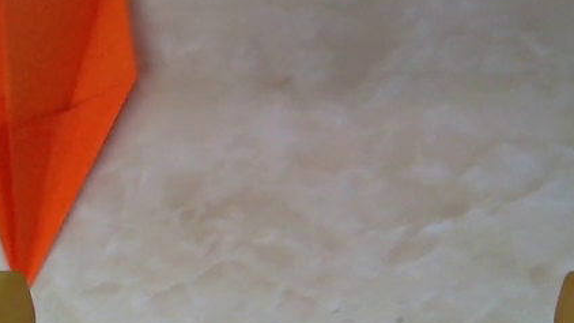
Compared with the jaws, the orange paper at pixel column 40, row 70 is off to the left.
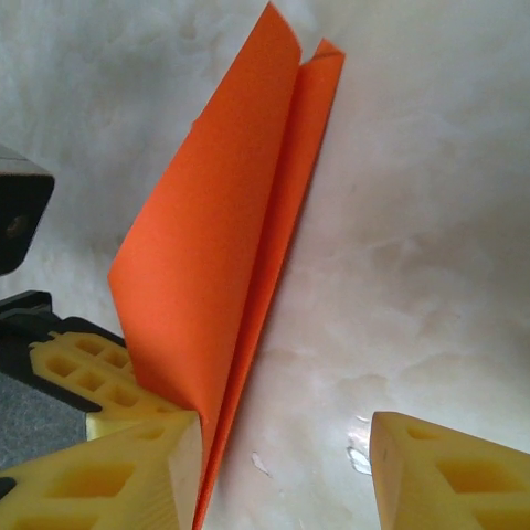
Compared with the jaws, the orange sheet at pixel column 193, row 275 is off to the left.
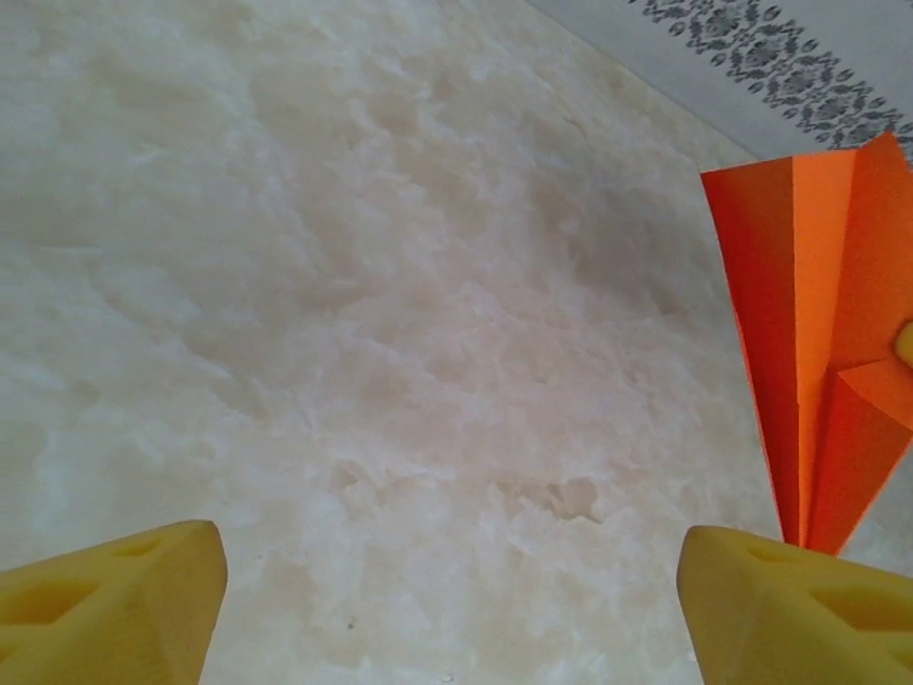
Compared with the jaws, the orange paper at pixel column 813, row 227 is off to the right.
